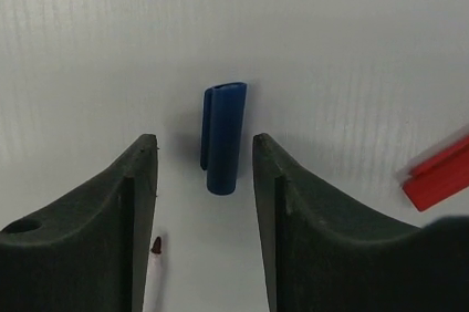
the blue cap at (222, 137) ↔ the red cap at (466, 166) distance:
8.5 cm
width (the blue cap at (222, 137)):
1.4 cm
